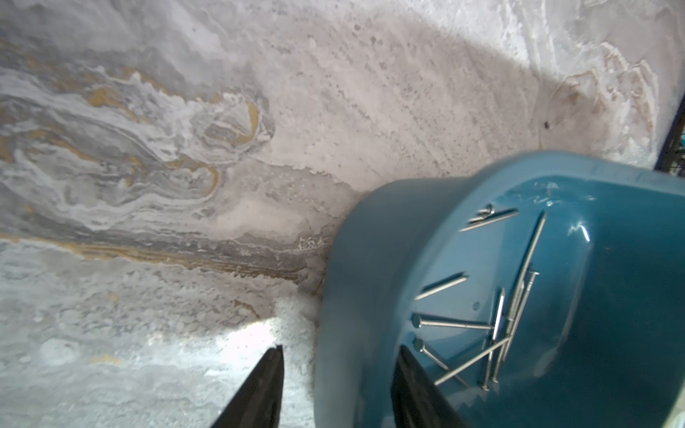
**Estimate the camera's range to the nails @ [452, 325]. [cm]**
15.1 centimetres

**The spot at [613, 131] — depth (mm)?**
179 millimetres

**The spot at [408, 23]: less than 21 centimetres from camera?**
yes

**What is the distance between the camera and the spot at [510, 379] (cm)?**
18.4 centimetres

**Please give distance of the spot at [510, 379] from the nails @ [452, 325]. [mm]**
87 millimetres

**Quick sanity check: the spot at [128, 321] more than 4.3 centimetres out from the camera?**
yes

